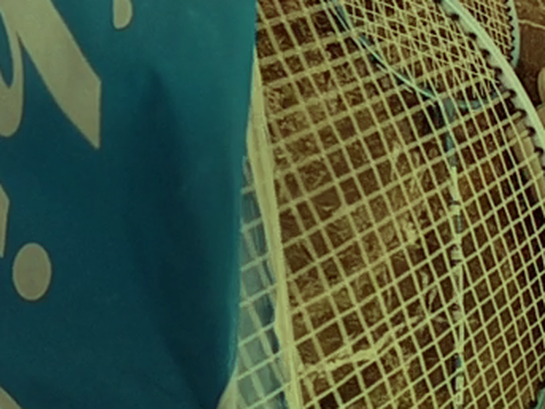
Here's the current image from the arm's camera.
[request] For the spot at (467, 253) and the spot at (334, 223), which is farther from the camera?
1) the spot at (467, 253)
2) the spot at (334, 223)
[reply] 1
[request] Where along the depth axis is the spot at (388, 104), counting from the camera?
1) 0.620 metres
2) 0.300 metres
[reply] 2
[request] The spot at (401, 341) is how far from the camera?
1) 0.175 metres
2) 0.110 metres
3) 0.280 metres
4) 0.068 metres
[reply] 3
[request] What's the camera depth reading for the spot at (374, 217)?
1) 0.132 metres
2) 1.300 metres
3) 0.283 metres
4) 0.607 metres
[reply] 3
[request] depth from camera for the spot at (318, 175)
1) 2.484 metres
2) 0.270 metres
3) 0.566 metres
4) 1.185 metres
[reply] 2
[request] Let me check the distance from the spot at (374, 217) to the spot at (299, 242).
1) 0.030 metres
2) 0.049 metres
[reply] 2
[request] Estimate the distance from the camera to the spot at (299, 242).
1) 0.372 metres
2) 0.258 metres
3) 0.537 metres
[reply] 2
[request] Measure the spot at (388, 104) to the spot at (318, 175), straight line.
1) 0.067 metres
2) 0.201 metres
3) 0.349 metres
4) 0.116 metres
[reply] 1
